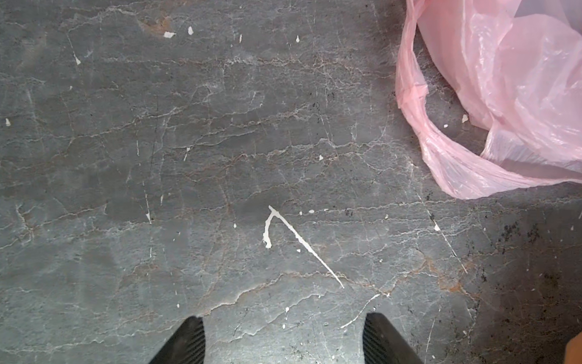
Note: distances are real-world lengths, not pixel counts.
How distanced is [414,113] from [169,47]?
163 mm

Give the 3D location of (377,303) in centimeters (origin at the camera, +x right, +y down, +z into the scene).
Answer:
(5.7, 7.5, 19.3)

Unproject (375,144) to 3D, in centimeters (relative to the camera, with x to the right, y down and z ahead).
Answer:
(5.9, -2.5, 20.1)

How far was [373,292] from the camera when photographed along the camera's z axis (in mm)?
193

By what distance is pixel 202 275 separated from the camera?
7.06 inches

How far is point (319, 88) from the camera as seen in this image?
7.80 inches

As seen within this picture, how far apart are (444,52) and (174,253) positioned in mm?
208

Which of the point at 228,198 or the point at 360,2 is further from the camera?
the point at 360,2

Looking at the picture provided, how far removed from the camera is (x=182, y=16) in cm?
18.9

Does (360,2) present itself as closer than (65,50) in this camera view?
No

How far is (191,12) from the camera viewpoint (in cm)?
19.0

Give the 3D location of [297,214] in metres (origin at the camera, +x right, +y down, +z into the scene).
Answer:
(0.004, 0.020, 0.190)

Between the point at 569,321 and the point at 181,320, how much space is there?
0.886 feet

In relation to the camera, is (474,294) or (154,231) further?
(474,294)

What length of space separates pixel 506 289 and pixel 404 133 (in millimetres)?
126

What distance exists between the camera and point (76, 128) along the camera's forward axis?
175 mm

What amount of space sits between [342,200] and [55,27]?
0.213 m

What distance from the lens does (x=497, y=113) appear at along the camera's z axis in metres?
0.170

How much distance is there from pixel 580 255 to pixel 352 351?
184 mm

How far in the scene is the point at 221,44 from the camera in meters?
0.191

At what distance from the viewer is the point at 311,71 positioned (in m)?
0.198
